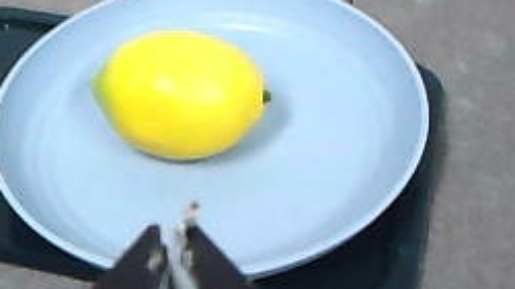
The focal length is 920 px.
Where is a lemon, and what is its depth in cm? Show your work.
Position in the image: (181, 93)
Edge pixels: (113, 127), (251, 58)
Span in the image = √((251 - 113)² + (127 - 58)²) = 154 px
Actual span ≈ 6.8 cm
Distance from the camera = focal length × actual span / span in the image = 920 × 6.8 / 154 = 40.6 cm
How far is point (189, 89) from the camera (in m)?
0.393
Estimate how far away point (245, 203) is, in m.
0.403
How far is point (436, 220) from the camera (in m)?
0.400
